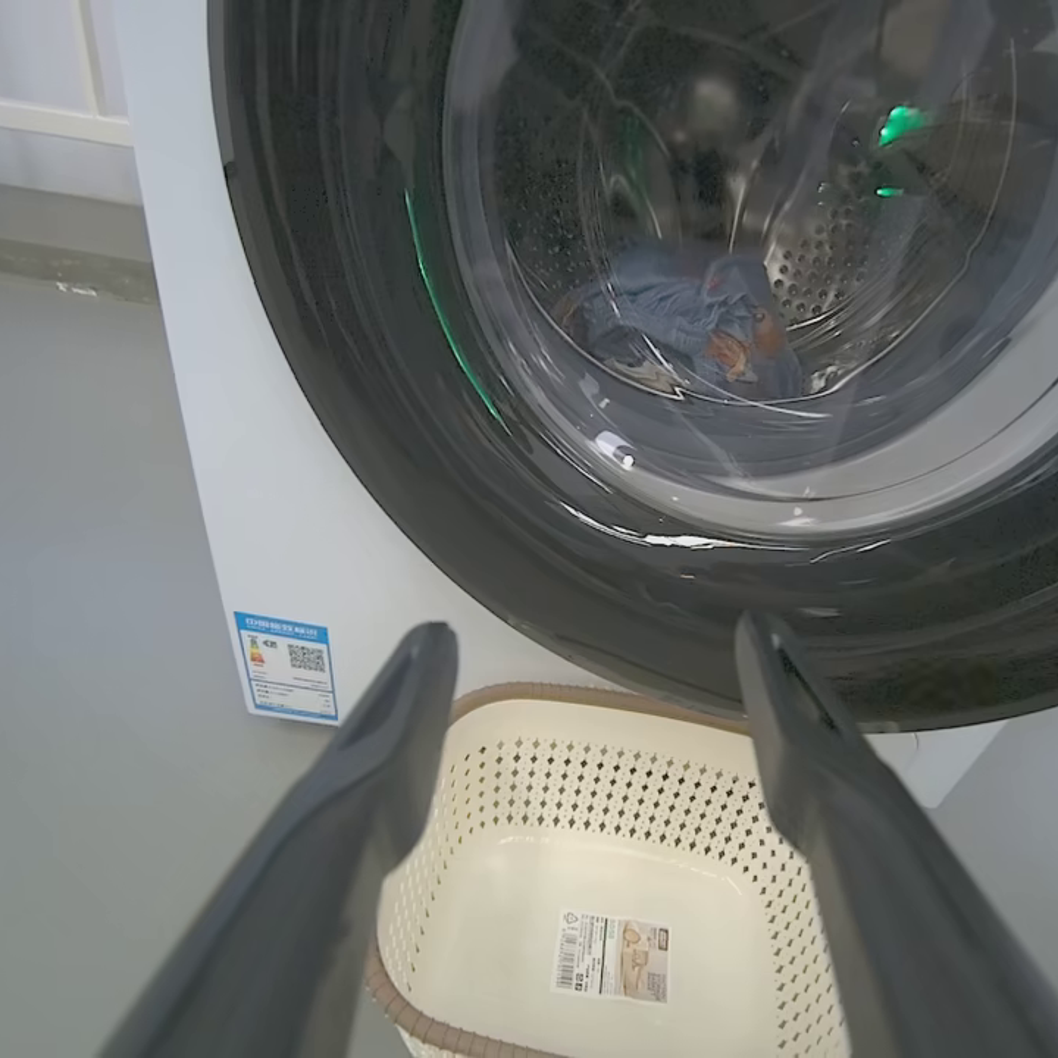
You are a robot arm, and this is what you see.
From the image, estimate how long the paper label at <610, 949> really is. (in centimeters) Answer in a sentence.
Lengthwise, the paper label at <610, 949> comes in at around 7.2 cm.
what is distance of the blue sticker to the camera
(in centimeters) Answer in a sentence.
From the viewpoint of this photo, the blue sticker is 48.3 cm away.
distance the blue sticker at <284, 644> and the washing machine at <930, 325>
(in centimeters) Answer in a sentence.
The Euclidean distance from the blue sticker at <284, 644> to the washing machine at <930, 325> measures 44.7 cm.
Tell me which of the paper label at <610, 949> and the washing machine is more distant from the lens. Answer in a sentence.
Comparing the paper label at <610, 949> with the washing machine, the object at greater depth is the paper label.
